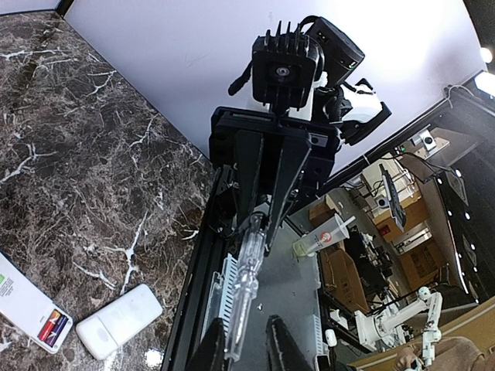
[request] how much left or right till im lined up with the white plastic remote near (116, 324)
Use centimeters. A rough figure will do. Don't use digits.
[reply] sixteen centimetres to the left
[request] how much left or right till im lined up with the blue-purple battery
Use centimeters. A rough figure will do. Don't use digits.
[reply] twenty-one centimetres to the left
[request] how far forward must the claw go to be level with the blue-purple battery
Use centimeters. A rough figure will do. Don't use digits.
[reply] seven centimetres
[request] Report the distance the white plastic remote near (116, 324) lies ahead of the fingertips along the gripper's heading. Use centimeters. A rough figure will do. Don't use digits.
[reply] twelve centimetres
